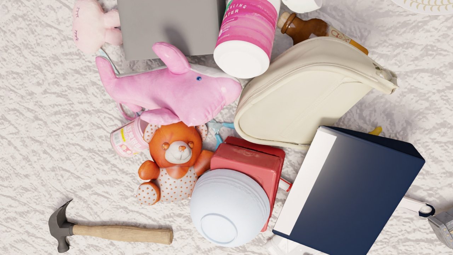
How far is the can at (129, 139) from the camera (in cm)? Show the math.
Opposite edges: (111, 144), (148, 123)
Actual span ≈ 8.8 cm
Span in the image = √((148 - 111)² + (144 - 123)²) = 43 px
Focal length ≈ 320 px
Depth = focal length · actual span / span in the image = 320 · 8.8 / 43 = 65.5 cm
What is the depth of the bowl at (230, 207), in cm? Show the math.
Opposite edges: (190, 207), (270, 208)
Actual span ≈ 14.3 cm
Span in the image = √((270 - 190)² + (208 - 207)²) = 80 px
Depth = focal length · actual span / span in the image = 320 · 14.3 / 80 = 57.2 cm
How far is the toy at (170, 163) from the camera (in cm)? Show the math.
Opposite edges: (174, 123), (174, 201)
Actual span ≈ 15.6 cm
Span in the image = 201 - 123 = 78 px
Depth = focal length · actual span / span in the image = 320 · 15.6 / 78 = 64.0 cm
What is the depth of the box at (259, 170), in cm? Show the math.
Opposite edges: (210, 164), (279, 182)
Actual span ≈ 13.7 cm
Span in the image = √((279 - 210)² + (182 - 164)²) = 71 px
Depth = focal length · actual span / span in the image = 320 · 13.7 / 71 = 61.7 cm
